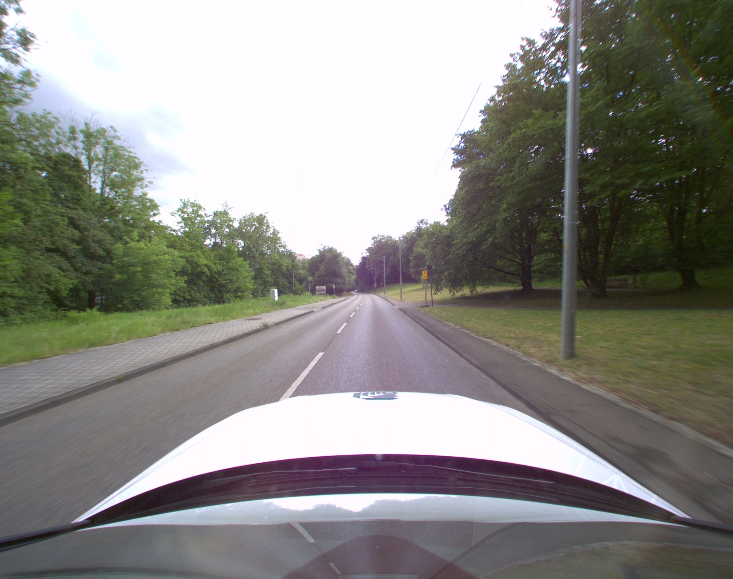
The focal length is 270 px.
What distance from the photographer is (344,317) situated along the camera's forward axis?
16.1 metres

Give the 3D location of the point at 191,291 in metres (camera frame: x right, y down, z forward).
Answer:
(-22.72, 0.41, 34.53)

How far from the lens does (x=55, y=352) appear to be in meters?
6.67

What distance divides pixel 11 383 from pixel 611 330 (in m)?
11.7

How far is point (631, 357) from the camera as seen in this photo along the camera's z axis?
451cm

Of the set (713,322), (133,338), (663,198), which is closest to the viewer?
(713,322)

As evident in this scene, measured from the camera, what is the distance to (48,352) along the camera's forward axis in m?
6.45

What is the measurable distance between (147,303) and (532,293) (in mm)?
31825

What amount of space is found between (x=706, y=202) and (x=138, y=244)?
3445cm

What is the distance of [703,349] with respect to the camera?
4.35 m

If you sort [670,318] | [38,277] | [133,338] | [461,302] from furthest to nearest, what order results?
[461,302] > [38,277] > [133,338] > [670,318]

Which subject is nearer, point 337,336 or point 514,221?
point 337,336

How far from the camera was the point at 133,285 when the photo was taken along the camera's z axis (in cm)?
2219

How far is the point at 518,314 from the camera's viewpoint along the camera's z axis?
10817 millimetres

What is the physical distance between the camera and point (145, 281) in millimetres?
23280

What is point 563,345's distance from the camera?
5.02m

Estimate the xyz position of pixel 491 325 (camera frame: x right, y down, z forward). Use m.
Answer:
(3.77, 1.18, 8.60)

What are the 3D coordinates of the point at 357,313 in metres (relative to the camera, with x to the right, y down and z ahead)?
(-0.96, 1.69, 18.70)

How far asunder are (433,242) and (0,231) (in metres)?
25.7

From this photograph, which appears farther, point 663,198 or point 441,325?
point 663,198

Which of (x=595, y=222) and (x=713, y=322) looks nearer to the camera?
(x=713, y=322)

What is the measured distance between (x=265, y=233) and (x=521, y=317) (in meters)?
55.0

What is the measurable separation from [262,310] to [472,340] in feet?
52.0
